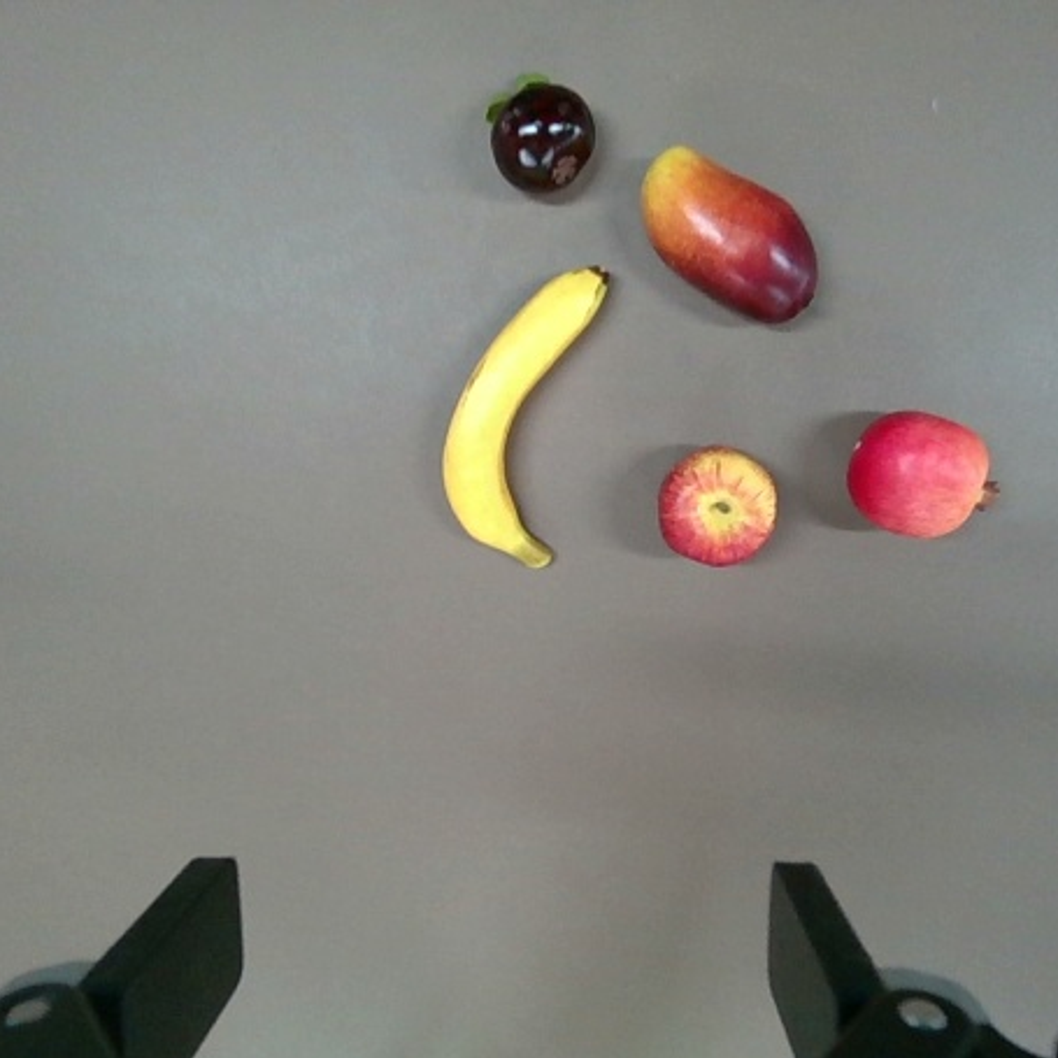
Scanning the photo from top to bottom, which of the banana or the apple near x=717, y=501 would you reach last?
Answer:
The apple
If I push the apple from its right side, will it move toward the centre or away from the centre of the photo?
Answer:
Toward the centre
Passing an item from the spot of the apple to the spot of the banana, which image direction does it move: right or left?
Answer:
Left
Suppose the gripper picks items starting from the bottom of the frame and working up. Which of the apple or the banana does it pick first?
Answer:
The apple
